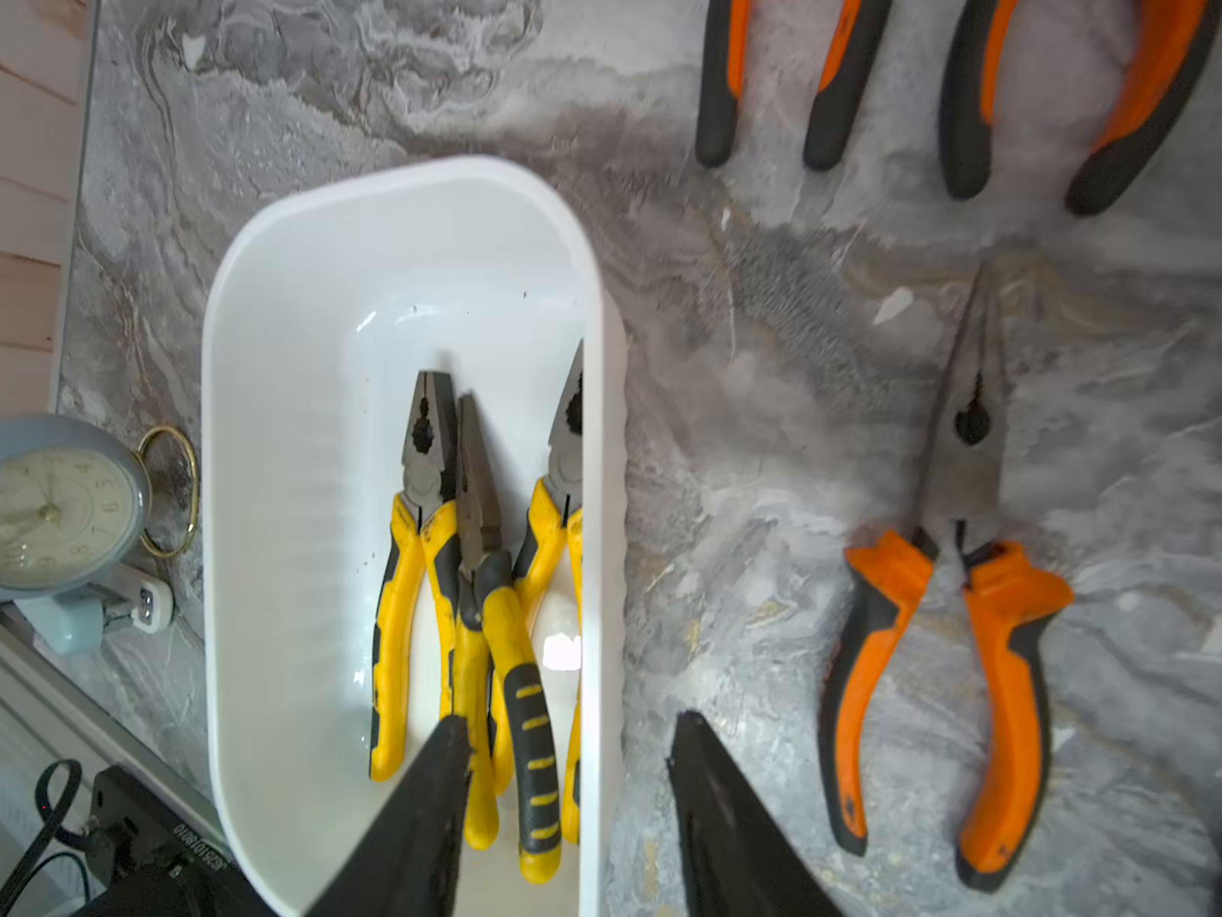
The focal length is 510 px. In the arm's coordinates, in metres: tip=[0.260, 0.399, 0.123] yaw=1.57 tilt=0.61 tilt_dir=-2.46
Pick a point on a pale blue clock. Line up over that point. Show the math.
Pale blue clock: at (38, 509)
Spot straight below the gripper: (696, 599)
Offset right in the image ≈ -0.306 m
Offset up in the image ≈ 0.022 m
Image right, in the arm's axes = (cos(yaw), sin(yaw)) = (cos(1.57), sin(1.57)) = (0.001, 1.000)
Image up, in the arm's axes = (-sin(yaw), cos(yaw)) = (-1.000, 0.001)
Move = offset right · image right + offset up · image up = -0.306 · (0.001, 1.000) + 0.022 · (-1.000, 0.001) = (-0.022, -0.306) m
New position = tip + move = (0.260, 0.399) + (-0.022, -0.306) = (0.238, 0.093) m
Distance to move = √((-0.022)² + (-0.306)²) = 0.307 m
Lined up already (within 0.02 m)? 0.307 ≥ 0.02, so no
